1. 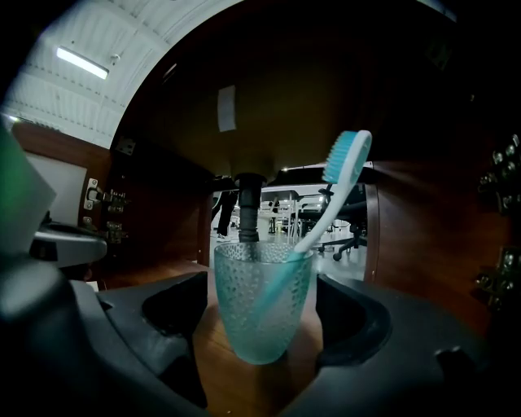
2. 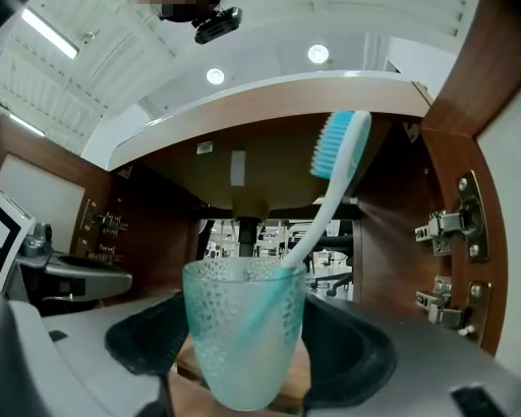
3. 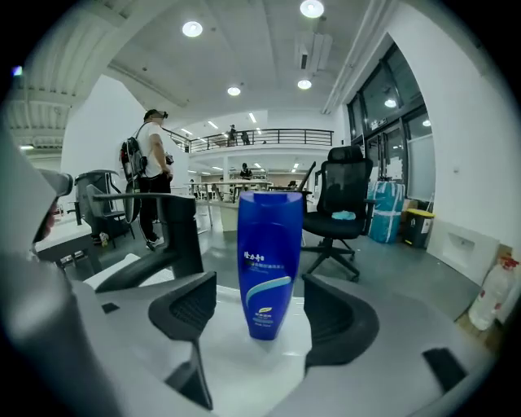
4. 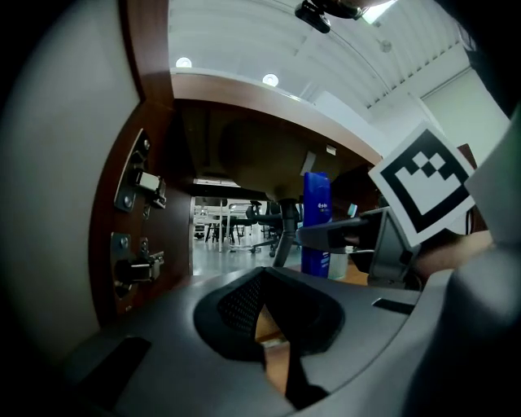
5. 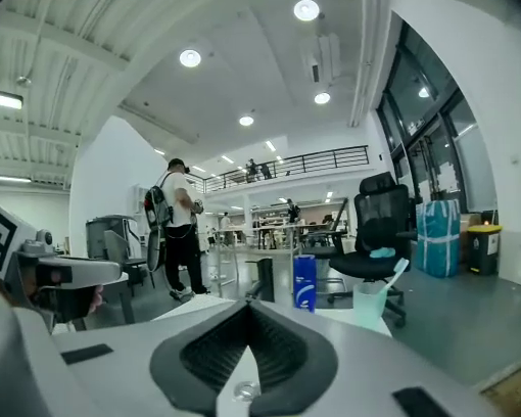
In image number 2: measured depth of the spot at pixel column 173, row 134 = 19.0 cm
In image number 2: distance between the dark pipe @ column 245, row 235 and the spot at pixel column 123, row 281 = 22.0 cm
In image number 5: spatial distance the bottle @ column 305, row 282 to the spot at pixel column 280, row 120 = 691.0 cm
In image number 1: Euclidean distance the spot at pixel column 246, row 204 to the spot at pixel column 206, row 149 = 12.3 cm
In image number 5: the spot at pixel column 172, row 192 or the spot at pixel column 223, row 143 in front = the spot at pixel column 172, row 192
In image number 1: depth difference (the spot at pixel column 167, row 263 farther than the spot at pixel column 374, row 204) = 4.1 cm
